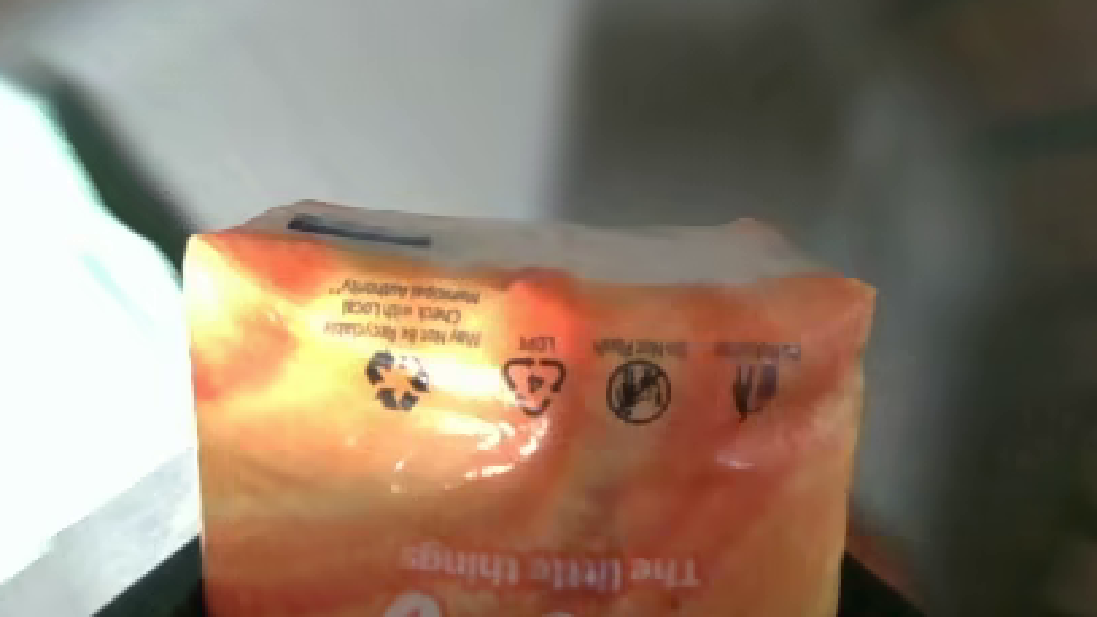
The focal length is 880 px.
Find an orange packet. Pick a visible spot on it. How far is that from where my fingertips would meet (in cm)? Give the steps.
Where the fingertips would meet: at (497, 556), depth ≈ 9.5 cm
Orange packet: at (532, 408), depth ≈ 6.4 cm
Forward = object depth − fingertip depth = 6.4 − 9.5 = -3.1 cm
Right of the fingertips ≈ 0.3 cm
Down from the fingertips ≈ -2.2 cm
Straight-line distance = √(forward² + right² + down²) = √((-3.1)² + 0.3² + (-2.2)²) = 3.8 cm
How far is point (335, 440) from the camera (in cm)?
6.6
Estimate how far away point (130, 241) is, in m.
0.17
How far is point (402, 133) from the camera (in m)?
0.18
